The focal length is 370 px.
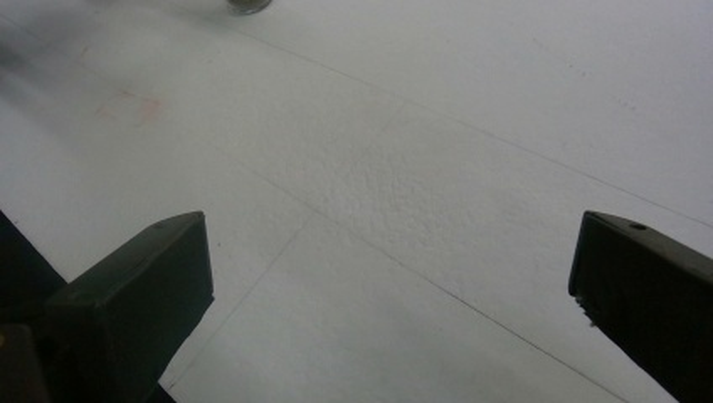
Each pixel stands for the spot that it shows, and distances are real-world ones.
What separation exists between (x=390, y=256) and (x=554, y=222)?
0.08 m

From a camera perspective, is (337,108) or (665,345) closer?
(665,345)

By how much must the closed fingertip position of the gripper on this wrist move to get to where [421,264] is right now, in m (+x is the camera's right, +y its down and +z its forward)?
(0.023, 0.024, 0.066)

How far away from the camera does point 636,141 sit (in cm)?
19.6

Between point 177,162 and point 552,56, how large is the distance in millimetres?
249

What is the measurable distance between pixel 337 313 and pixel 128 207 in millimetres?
143

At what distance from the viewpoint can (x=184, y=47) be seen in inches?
11.28

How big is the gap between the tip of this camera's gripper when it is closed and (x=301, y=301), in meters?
0.09

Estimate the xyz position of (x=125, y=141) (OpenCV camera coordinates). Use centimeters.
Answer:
(-15.5, -4.0, 24.4)

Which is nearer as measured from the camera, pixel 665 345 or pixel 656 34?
pixel 665 345

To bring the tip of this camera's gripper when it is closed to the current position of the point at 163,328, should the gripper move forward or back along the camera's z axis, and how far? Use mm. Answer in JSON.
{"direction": "back", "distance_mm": 42}

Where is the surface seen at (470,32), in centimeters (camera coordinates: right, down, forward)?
(8.0, -11.8, 25.4)

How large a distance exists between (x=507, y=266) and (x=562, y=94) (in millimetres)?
117

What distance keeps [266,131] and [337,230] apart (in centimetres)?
8.6

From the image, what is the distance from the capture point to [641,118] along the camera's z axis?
203mm

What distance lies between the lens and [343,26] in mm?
275

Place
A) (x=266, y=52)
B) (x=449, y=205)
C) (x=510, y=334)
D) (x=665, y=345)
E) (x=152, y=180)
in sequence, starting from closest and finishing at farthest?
(x=665, y=345) < (x=510, y=334) < (x=449, y=205) < (x=152, y=180) < (x=266, y=52)

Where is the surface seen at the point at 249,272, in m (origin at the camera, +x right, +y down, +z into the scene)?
(-0.054, 0.037, 0.188)

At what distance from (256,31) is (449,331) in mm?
257

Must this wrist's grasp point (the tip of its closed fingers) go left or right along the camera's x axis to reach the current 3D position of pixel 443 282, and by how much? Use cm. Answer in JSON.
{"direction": "right", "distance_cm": 3.2}

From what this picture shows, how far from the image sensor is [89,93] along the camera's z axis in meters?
0.27

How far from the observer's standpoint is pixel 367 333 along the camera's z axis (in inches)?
6.54

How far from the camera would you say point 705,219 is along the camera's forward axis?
6.76 inches

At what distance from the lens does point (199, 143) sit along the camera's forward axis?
0.772ft

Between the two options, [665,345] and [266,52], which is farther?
[266,52]

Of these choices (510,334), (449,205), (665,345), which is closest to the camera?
(665,345)

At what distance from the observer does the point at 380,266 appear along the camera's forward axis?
0.18 meters
